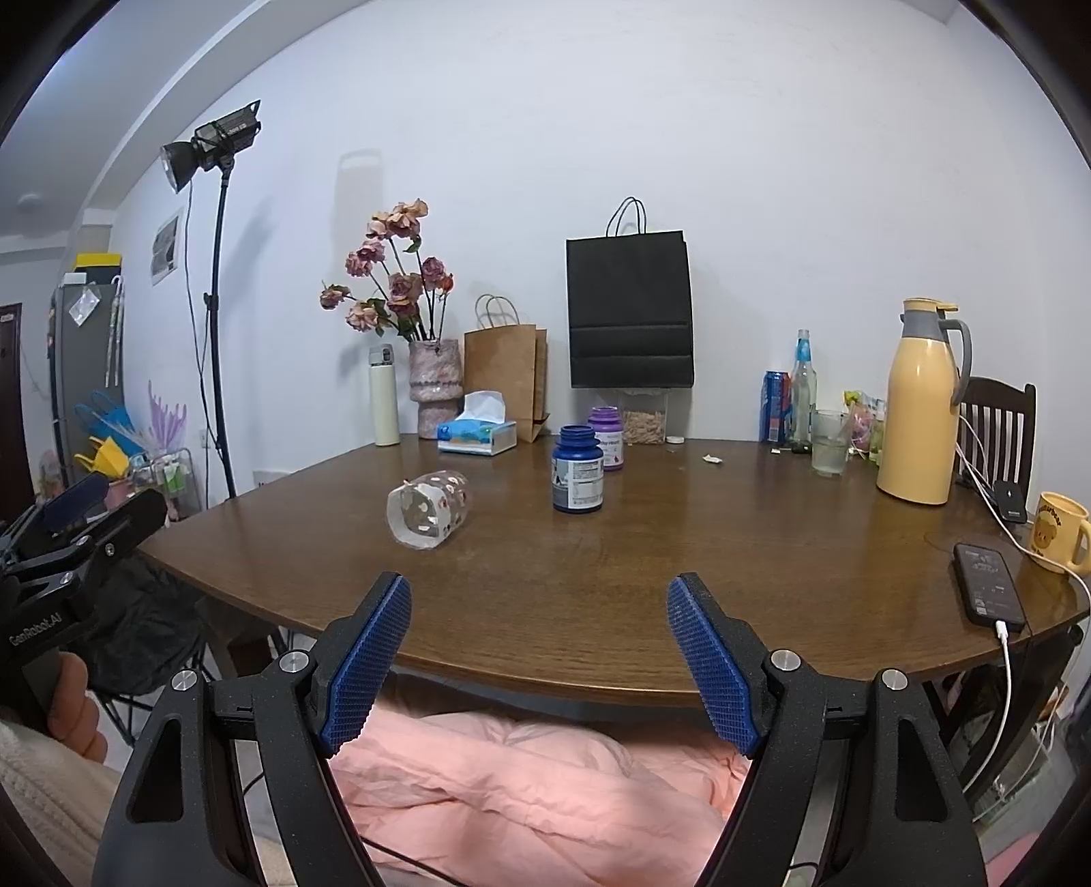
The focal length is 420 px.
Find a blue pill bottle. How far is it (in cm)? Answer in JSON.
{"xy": [576, 470], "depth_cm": 48.6}
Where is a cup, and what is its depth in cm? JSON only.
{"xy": [429, 508], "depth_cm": 40.3}
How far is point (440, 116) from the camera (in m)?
0.869
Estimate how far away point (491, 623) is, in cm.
29.1
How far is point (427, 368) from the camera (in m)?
0.937
